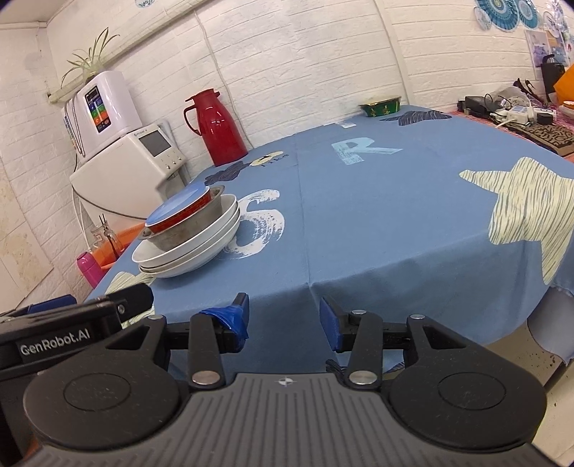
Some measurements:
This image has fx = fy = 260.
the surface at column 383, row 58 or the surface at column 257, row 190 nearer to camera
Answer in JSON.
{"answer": "surface at column 257, row 190"}
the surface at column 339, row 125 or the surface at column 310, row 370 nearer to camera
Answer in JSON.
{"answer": "surface at column 310, row 370"}
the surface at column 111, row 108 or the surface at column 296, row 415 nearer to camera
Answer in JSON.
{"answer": "surface at column 296, row 415"}
